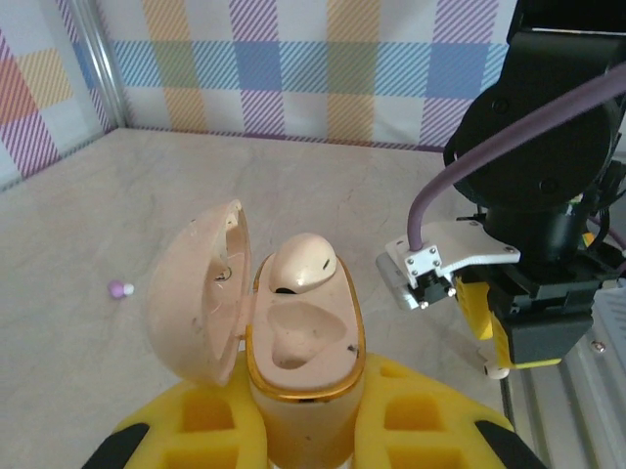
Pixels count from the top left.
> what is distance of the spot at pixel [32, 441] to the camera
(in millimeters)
280 mm.
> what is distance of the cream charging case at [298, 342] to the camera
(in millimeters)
75 mm.
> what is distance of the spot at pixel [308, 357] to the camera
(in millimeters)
72 mm.
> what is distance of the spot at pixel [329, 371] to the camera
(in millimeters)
65 mm.
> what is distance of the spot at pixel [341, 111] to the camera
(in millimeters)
724 mm.
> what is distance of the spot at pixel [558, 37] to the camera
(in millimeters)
144 mm.
